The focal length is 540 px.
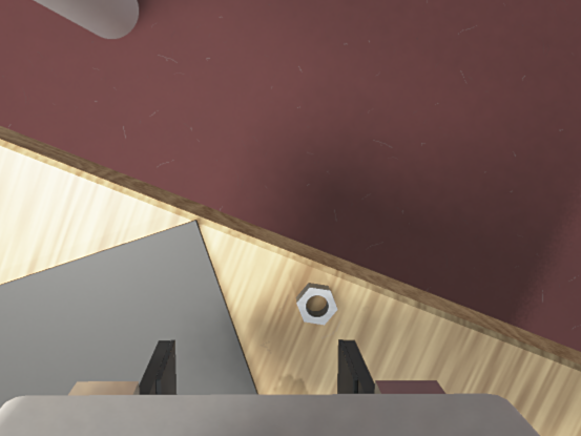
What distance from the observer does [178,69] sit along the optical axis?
86.1 cm

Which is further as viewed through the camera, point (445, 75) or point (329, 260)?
point (445, 75)

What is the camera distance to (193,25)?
851 mm

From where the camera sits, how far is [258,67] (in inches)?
34.08

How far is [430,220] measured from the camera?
917mm

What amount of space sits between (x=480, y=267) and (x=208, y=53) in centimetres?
57.5

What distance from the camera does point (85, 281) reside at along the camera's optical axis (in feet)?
0.638

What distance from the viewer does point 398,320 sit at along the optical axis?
20.5 cm

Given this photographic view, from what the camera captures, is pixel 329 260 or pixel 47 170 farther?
pixel 329 260

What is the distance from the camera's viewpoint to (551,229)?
92.7 centimetres

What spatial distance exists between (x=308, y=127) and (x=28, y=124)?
1.518 ft

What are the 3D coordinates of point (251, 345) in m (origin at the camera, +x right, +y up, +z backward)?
(-0.015, -0.048, -0.204)

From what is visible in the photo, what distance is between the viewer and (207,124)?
2.878 ft

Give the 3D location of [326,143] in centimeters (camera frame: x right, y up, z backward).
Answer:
(5.8, 12.3, -89.0)

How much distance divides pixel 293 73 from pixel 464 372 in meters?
0.725

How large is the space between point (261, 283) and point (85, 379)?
75 mm

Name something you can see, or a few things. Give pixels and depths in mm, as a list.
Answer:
- tile (92, 326): 197 mm
- nut (319, 314): 199 mm
